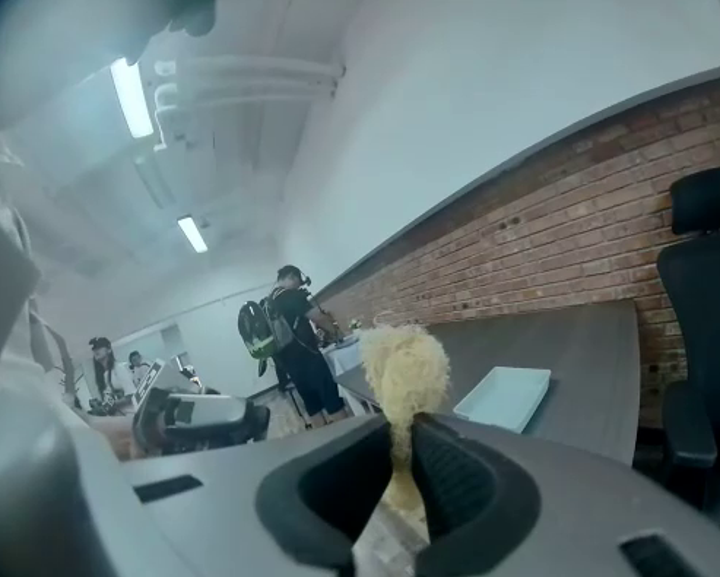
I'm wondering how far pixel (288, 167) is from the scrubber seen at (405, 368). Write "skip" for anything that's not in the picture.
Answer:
336 cm or so.
